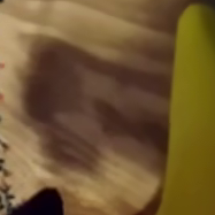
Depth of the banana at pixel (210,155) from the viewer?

120 millimeters

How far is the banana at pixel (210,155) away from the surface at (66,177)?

83 millimeters

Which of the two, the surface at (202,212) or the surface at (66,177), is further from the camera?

the surface at (66,177)

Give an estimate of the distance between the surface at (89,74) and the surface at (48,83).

18 millimeters

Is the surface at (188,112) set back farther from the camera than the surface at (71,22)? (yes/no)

no

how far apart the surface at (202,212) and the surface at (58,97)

75 millimeters

